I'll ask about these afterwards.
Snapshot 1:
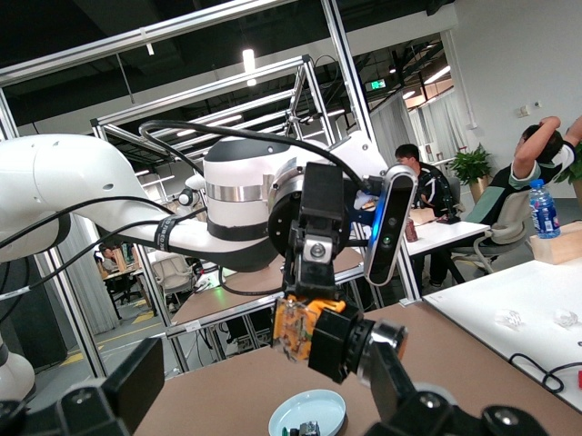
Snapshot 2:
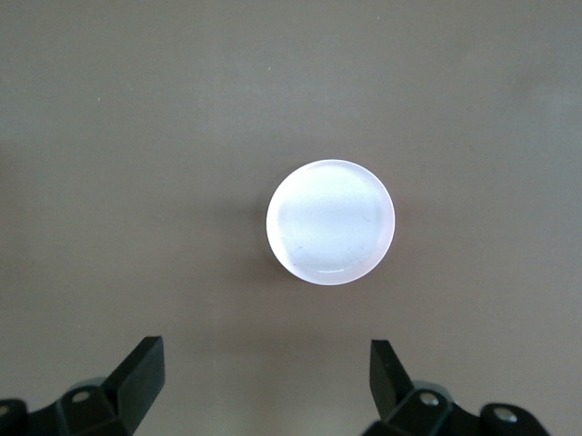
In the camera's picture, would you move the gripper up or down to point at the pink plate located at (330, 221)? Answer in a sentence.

Shift up.

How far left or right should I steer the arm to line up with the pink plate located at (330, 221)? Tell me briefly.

6.9 centimeters right or so.

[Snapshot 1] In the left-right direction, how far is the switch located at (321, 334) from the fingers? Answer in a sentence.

It's 3.0 centimeters right.

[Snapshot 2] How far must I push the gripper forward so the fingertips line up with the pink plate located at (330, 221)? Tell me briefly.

About 36.1 centimeters along the axis.

